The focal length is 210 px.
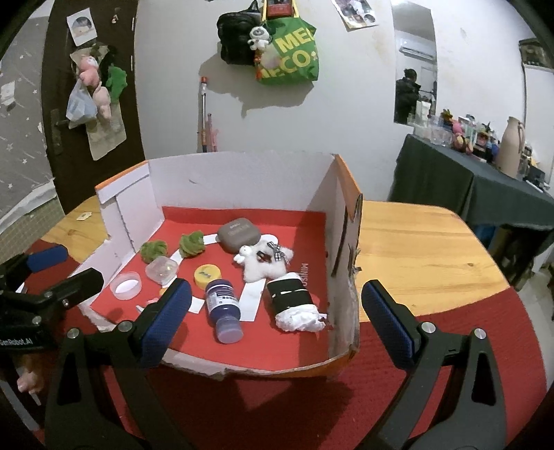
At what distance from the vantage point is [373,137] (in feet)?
3.149

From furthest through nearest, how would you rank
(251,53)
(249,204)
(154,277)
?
(251,53)
(249,204)
(154,277)

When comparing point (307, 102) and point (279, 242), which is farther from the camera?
point (307, 102)

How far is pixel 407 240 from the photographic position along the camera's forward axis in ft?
0.782

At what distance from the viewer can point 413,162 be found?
814 millimetres

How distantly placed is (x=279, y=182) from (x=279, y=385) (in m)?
0.197

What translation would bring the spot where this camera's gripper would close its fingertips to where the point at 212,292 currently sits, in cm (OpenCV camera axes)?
(-5.0, 1.6, 2.7)

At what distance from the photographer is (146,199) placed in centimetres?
24.5

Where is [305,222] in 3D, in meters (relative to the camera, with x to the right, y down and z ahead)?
(0.037, -0.004, 0.254)

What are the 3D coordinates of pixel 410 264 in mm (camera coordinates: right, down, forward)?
(149, 44, 202)

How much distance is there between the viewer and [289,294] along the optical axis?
0.507 ft

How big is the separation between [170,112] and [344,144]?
91.8cm

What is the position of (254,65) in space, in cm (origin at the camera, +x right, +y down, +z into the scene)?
(-9.8, -75.8, 81.3)

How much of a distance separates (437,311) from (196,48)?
1276mm

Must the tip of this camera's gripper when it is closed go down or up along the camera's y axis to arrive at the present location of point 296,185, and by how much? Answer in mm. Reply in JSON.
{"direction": "up", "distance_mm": 81}

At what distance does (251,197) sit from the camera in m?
0.250

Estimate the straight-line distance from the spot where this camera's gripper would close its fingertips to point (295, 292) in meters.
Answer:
0.032

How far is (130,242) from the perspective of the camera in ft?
0.688

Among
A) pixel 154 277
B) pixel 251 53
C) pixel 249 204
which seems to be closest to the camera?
pixel 154 277

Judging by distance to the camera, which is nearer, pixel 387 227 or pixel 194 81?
pixel 387 227

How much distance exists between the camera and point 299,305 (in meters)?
0.143

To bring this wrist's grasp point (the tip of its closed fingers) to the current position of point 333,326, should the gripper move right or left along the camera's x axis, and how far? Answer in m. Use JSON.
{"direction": "right", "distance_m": 0.043}

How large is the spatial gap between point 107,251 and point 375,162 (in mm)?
1172

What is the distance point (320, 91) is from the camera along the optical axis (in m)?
0.877

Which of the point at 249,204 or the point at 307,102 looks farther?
the point at 307,102

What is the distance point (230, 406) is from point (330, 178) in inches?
8.94

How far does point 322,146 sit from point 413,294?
978 mm
